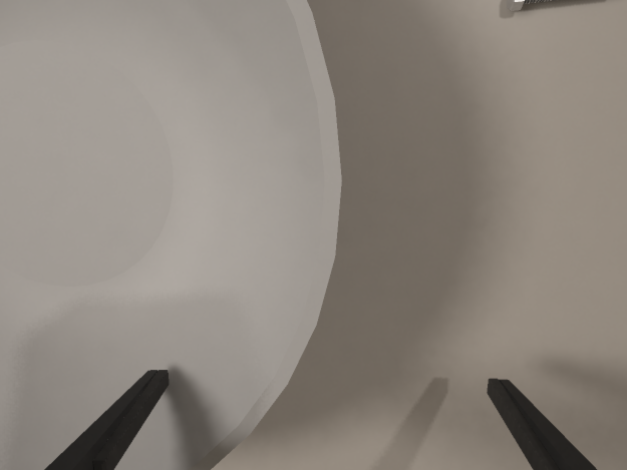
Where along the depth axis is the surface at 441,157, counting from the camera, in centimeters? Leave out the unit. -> 11.6
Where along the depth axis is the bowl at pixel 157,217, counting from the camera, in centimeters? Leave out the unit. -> 12.0
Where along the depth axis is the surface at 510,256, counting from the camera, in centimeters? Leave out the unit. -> 12.0
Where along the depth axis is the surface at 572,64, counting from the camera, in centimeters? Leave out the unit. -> 10.9
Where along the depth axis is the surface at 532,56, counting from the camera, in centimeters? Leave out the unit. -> 10.9
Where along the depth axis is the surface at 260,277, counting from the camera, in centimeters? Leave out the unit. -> 10.0
